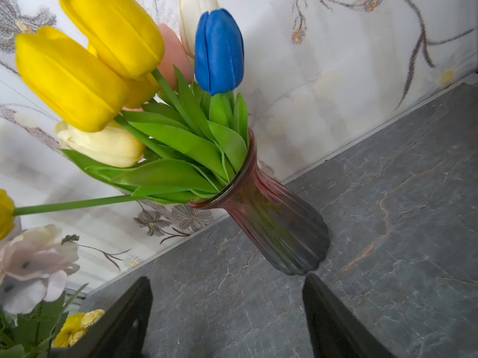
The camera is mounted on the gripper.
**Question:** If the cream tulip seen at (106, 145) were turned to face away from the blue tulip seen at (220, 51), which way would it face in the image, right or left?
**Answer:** Left

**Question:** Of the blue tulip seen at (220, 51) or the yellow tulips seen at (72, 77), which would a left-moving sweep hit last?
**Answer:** The yellow tulips

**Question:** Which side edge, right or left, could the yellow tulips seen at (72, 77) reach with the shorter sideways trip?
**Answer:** Left

